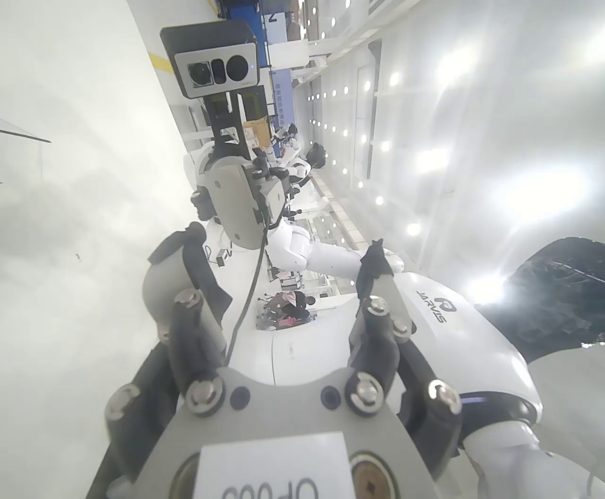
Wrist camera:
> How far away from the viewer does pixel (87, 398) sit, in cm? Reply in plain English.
The camera is separated from pixel (87, 398) by 27.5 centimeters.
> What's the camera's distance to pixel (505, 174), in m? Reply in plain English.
Pixel (505, 174) has a depth from the camera of 2.996 meters.
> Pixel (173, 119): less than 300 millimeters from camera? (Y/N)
N
